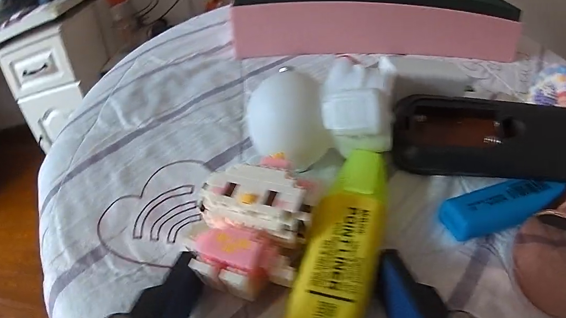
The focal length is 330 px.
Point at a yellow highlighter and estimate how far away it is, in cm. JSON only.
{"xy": [335, 280], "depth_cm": 9.8}
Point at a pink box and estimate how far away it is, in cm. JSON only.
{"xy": [291, 7], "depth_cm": 23.3}
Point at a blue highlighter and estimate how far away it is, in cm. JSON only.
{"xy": [499, 207], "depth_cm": 11.8}
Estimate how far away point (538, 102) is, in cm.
16.1
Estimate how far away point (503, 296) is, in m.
0.099
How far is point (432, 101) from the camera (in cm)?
15.1
